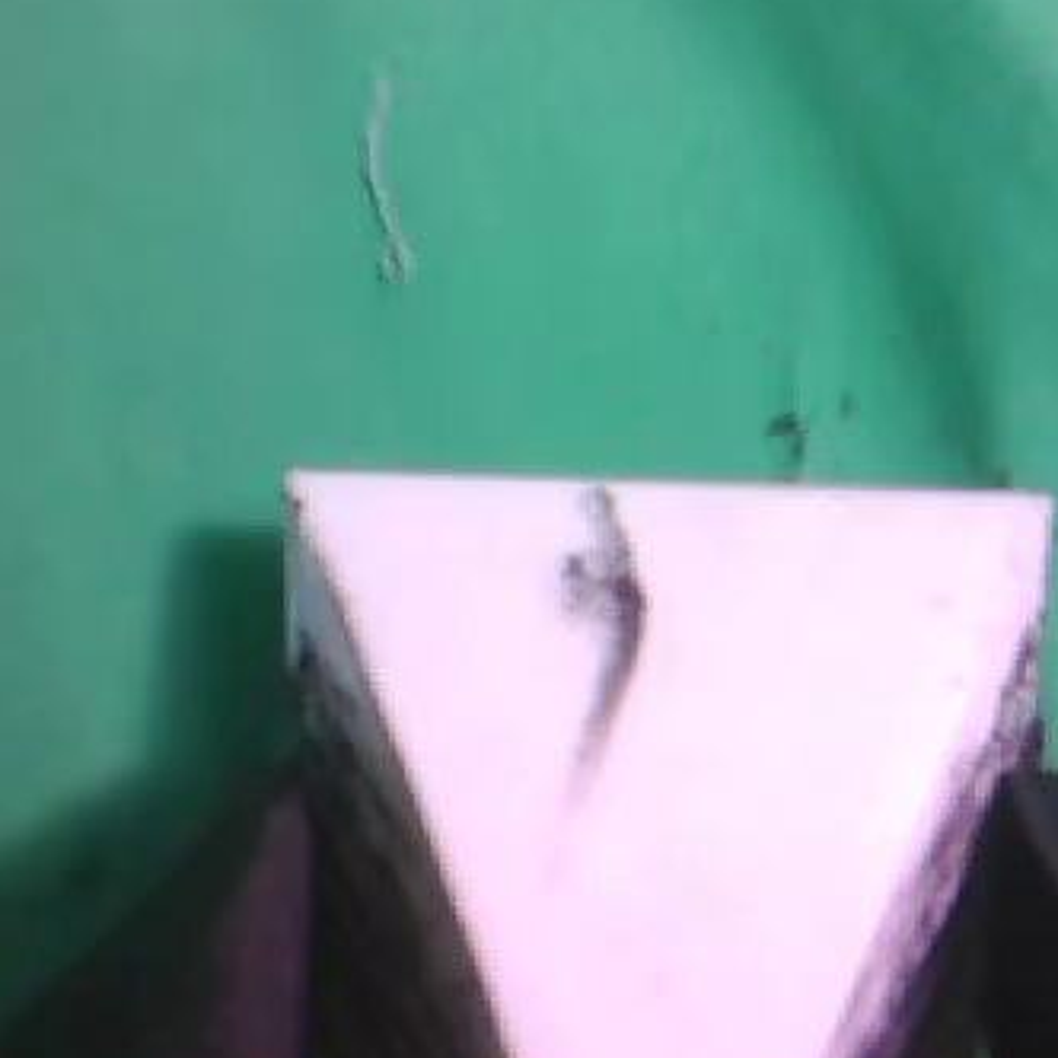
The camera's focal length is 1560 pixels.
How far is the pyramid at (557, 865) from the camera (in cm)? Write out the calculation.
Real size ≈ 4.6 cm
Endpoints: (321, 859), (980, 878)
Size in pixels = √((980 - 321)² + (878 - 859)²) = 659 px
Distance from the camera = focal length · real size / size in pixels = 1560 · 4.6 / 659 = 10.9 cm
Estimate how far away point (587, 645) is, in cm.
11.2
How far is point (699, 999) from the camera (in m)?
0.102
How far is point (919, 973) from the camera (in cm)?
10.7
